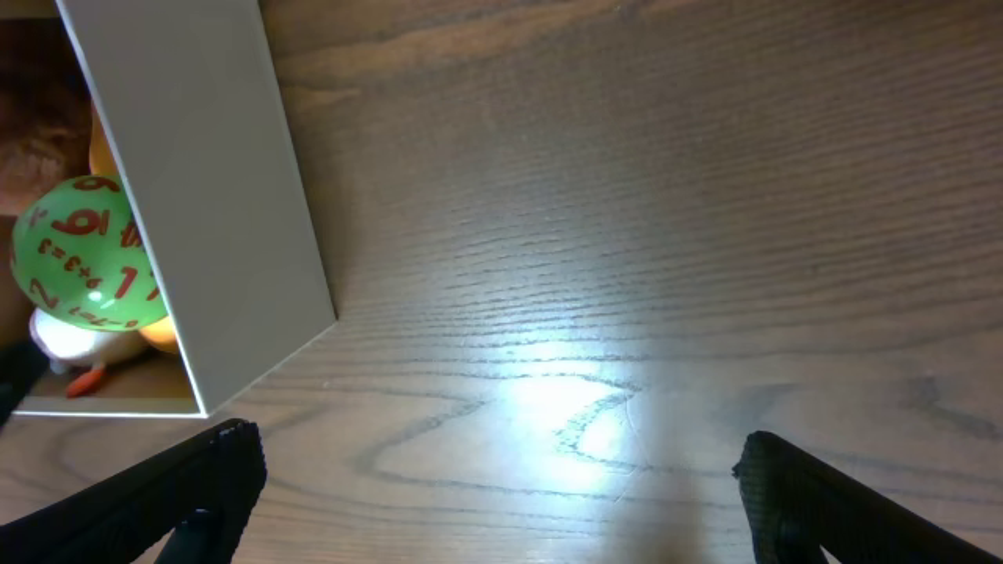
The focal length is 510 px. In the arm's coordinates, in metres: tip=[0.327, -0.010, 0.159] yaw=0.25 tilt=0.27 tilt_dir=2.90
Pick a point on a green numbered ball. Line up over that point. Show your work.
Green numbered ball: pixel (82, 268)
Spot straight below the gripper: (580, 249)
Error right in the picture ≈ -0.180 m
Error up in the picture ≈ 0.008 m, ignoring height (the point only appears below the landing spot because of the viewpoint)
Picture right, in the arm's axes = (cos(yaw), sin(yaw)) = (cos(0.25), sin(0.25)) = (0.969, 0.247)
Picture up, in the arm's axes = (-sin(yaw), cos(yaw)) = (-0.247, 0.969)
Move = error right × picture right + error up × picture up = -0.180 × (0.969, 0.247) + 0.008 × (-0.247, 0.969) = (-0.176, -0.037) m
New position = tip + move = (0.327, -0.010) + (-0.176, -0.037) = (0.151, -0.047) m
Length of the move = √((-0.176)² + (-0.037)²) = 0.180 m
Already lined up (within 0.02 m)? 0.180 ≥ 0.02, so no
